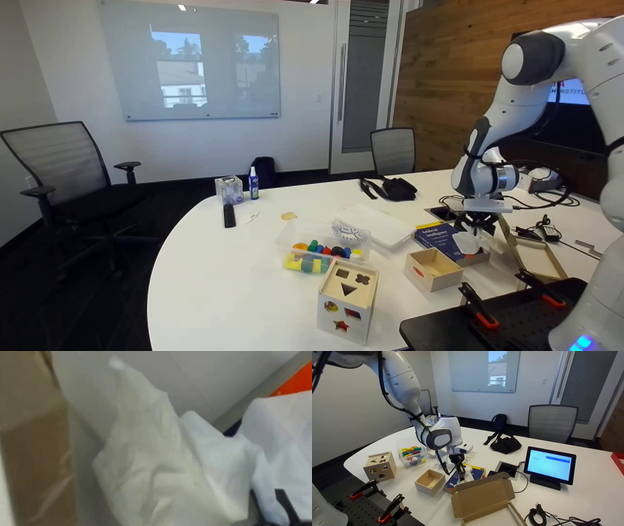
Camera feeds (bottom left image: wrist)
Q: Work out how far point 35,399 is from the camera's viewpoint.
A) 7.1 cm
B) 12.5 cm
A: B
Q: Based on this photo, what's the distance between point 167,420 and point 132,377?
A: 2.6 cm
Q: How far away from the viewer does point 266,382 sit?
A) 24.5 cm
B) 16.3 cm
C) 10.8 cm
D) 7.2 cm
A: A
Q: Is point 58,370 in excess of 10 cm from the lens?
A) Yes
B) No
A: A
